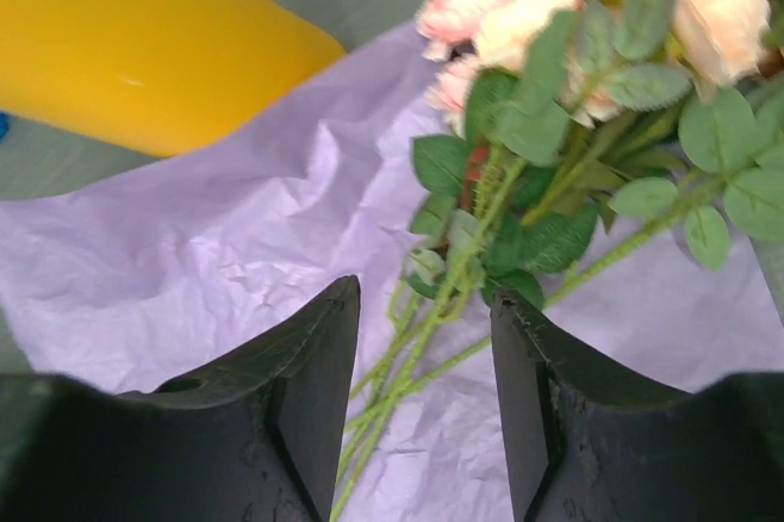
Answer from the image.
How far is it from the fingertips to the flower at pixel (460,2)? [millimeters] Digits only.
191
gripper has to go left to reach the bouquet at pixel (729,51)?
no
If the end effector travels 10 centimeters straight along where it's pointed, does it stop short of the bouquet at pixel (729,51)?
no
